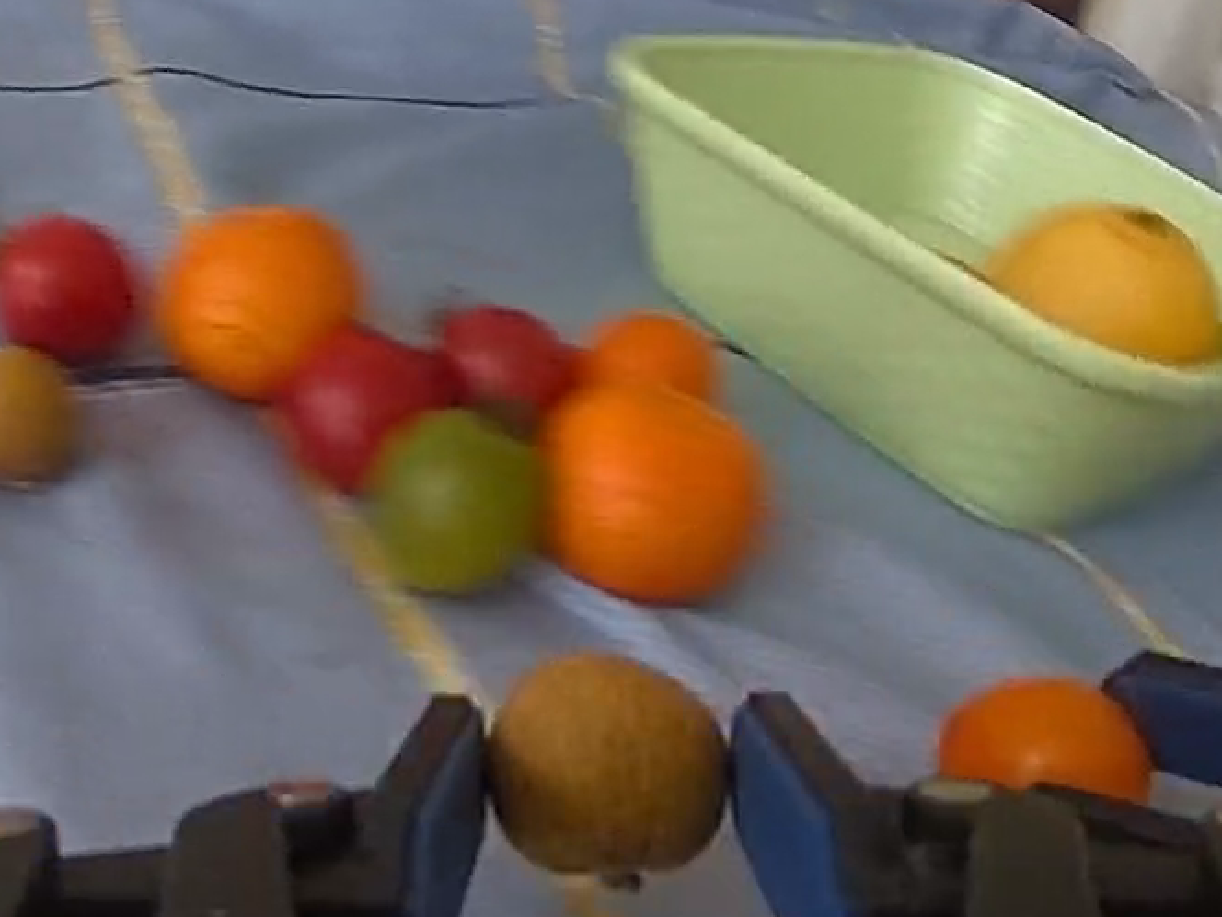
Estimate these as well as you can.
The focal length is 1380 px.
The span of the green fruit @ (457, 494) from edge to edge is 2.9 centimeters.
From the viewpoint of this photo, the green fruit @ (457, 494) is 21.5 centimeters away.
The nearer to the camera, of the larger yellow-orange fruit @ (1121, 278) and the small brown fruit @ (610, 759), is the small brown fruit.
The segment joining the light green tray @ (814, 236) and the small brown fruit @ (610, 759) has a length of 17.3 centimeters.
